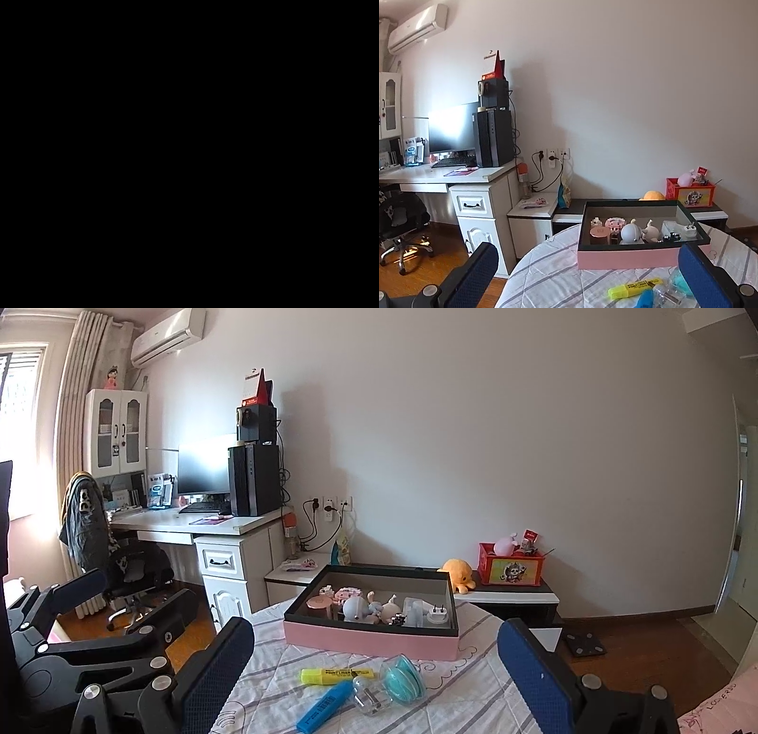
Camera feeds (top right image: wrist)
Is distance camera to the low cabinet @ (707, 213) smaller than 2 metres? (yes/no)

yes

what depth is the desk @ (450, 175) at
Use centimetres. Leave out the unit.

125.4

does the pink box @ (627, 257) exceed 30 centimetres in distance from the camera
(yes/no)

yes

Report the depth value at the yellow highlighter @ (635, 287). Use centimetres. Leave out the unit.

30.7

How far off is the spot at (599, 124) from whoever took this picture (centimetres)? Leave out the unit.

154.6

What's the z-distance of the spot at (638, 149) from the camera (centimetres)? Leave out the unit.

152.5

